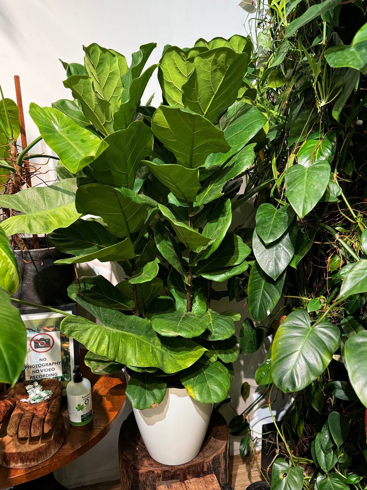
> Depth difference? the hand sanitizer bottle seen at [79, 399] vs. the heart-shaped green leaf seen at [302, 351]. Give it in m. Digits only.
0.2
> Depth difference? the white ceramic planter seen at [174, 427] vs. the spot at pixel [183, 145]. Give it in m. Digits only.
0.3
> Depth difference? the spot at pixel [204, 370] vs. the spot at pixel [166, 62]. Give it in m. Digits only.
0.2
